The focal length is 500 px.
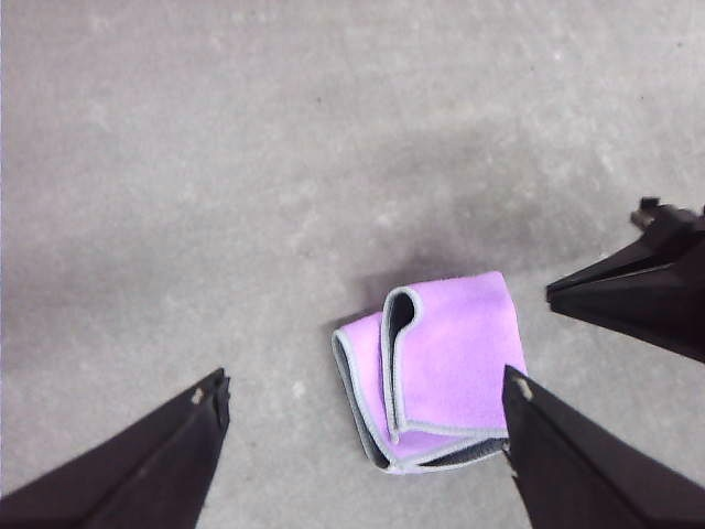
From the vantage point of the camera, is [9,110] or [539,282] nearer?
[9,110]

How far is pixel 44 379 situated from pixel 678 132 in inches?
24.29

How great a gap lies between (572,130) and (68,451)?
0.487 metres

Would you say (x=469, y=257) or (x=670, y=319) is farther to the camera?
(x=469, y=257)

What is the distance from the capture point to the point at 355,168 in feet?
1.322

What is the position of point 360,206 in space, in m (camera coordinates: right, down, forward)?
(-0.005, -0.045, 0.394)

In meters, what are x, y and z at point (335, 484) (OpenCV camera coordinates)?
(-0.021, 0.145, 0.330)

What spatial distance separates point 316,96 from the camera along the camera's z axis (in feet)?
1.347

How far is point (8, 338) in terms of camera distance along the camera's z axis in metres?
0.295

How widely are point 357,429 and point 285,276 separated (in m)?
0.118

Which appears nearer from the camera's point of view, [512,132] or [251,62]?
[251,62]

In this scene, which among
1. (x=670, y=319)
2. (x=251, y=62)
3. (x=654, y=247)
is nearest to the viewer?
(x=670, y=319)

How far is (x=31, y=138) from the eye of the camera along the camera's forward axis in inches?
13.02

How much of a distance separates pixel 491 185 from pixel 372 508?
0.276 m

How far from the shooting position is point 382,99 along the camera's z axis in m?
0.431

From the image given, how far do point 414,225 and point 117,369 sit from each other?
0.235 metres

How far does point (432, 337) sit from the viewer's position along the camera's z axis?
1.163 feet

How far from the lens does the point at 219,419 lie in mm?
111

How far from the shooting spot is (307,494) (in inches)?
12.70

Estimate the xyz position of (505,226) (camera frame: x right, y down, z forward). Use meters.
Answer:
(0.120, -0.032, 0.433)

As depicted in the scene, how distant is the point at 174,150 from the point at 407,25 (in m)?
0.246

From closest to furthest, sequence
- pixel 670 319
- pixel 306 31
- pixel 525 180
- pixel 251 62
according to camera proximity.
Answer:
pixel 670 319
pixel 251 62
pixel 306 31
pixel 525 180

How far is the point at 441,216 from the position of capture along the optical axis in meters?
0.415
